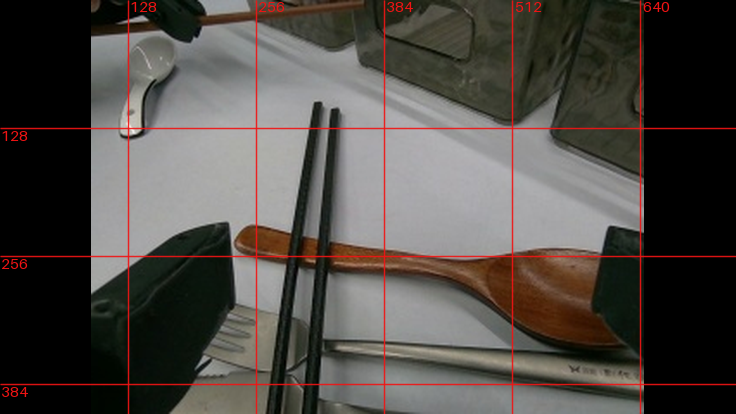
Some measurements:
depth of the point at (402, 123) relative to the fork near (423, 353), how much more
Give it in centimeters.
10.8
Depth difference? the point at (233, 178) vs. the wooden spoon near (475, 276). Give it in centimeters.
8.0
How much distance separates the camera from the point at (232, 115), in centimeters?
28.2
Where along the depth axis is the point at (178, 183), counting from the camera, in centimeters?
23.2
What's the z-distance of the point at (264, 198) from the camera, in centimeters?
21.1
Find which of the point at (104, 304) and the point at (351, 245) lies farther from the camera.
point at (351, 245)
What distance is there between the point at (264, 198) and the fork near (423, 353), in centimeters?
12.3
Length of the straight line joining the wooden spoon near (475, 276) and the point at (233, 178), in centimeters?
15.4
